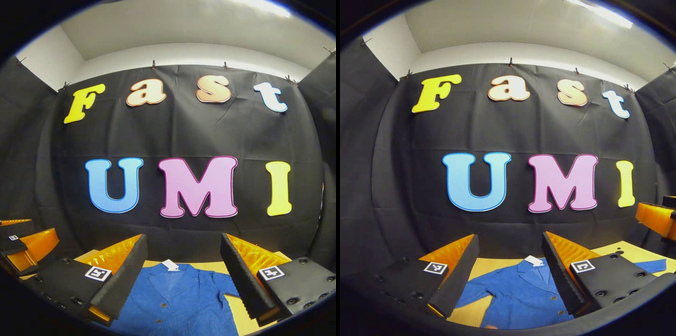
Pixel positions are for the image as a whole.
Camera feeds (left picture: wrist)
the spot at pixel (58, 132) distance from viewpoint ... 726 millimetres
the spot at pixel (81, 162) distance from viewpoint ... 770 millimetres
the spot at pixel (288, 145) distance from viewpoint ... 564 millimetres
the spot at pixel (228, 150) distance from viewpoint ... 623 millimetres
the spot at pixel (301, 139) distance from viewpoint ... 547 millimetres
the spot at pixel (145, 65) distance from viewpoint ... 745 millimetres
